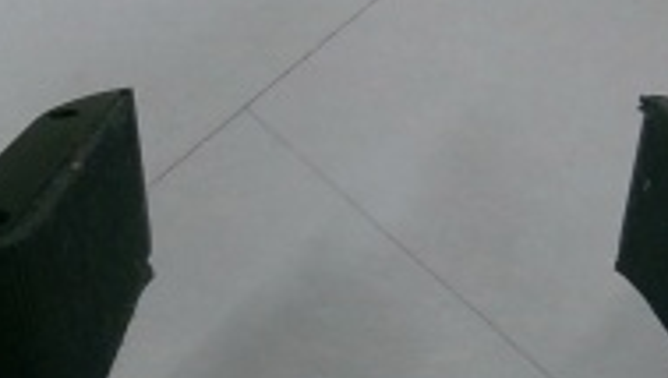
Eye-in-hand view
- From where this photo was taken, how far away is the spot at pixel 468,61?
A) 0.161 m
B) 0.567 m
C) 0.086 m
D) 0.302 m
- A)
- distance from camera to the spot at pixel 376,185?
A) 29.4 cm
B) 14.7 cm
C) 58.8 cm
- B)
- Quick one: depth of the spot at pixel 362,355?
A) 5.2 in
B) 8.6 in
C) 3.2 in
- A)
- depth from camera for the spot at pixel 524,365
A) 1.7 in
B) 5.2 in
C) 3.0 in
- B)
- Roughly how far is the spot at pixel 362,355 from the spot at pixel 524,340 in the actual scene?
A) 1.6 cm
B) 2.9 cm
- B)
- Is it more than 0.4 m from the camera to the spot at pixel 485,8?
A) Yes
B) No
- B)
